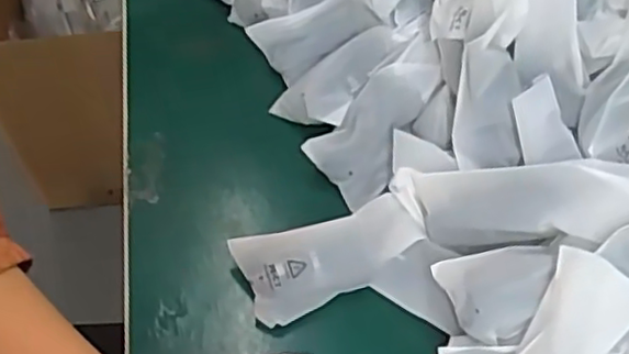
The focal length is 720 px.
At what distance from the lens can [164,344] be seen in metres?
0.43

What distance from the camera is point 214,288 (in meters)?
0.45

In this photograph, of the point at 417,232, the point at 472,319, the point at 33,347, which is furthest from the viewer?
the point at 417,232

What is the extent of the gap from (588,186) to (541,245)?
4.3cm

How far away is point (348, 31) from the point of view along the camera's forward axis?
517 millimetres

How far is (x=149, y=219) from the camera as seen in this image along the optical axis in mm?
472

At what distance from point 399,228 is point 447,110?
3.72 inches

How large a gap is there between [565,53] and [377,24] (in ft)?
0.43

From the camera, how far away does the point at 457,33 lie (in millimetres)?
472

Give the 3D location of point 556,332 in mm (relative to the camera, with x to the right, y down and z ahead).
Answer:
(131, 84, 382)

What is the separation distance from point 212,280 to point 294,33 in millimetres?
182

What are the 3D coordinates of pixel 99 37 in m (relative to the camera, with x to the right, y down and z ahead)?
(-0.289, -0.183, 1.008)

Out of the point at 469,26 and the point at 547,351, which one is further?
the point at 469,26

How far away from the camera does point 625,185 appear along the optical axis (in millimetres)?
425

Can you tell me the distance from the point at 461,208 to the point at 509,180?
0.03m

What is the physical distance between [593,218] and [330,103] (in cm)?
18.2

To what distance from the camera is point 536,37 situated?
451 millimetres

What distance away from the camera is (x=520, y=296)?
15.72 inches

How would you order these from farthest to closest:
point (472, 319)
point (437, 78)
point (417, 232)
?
point (437, 78)
point (417, 232)
point (472, 319)

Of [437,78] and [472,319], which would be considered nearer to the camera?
[472,319]

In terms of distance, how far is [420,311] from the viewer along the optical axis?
43.6 cm

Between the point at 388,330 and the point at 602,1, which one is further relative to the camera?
the point at 602,1

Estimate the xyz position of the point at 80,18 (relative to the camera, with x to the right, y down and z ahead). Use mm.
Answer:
(-381, -254, 1228)
